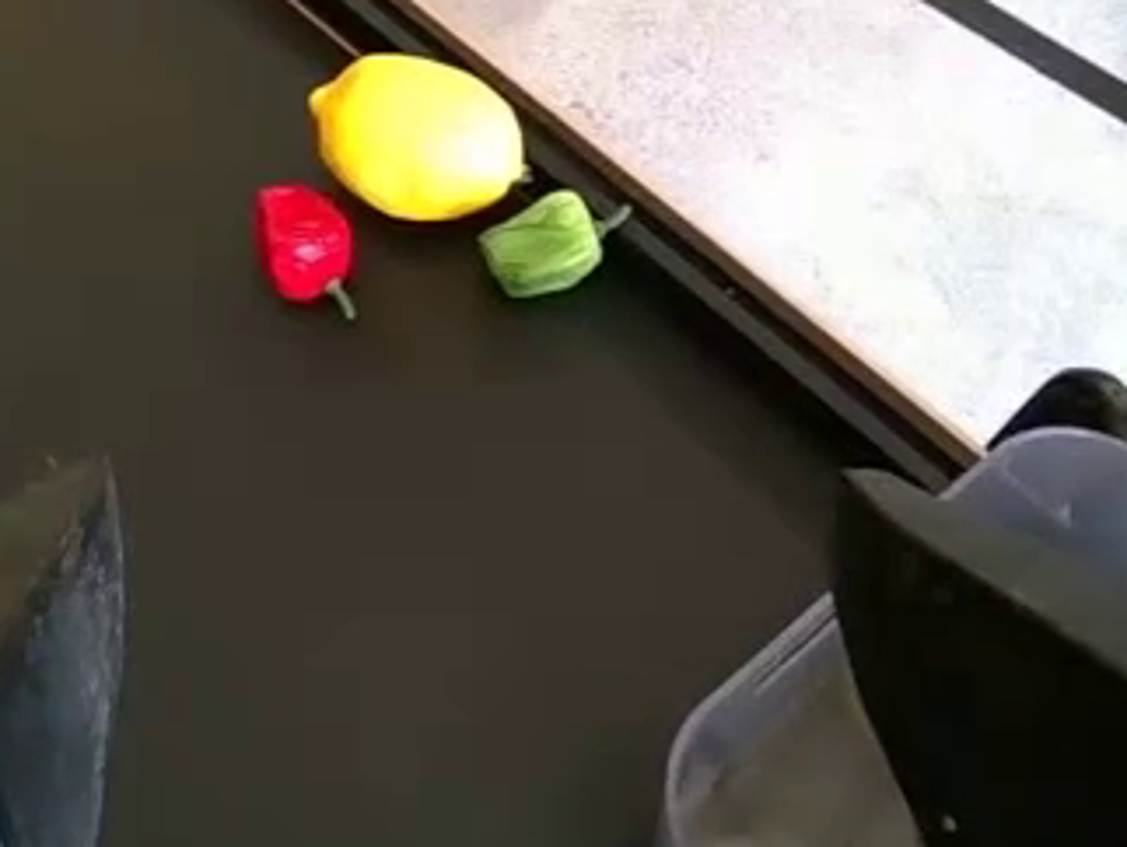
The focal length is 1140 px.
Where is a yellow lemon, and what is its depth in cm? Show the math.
Location: (421, 138)
Opposite edges: (350, 68), (486, 204)
Size in pixels = sqrt((486 - 350)^2 + (204 - 68)^2) = 192 px
Real size: about 6.2 cm
Distance from the camera = focal length * real size / size in pixels = 1140 * 6.2 / 192 = 36.8 cm
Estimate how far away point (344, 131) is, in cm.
36.3
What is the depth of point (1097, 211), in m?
1.463
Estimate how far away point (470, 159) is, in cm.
35.7
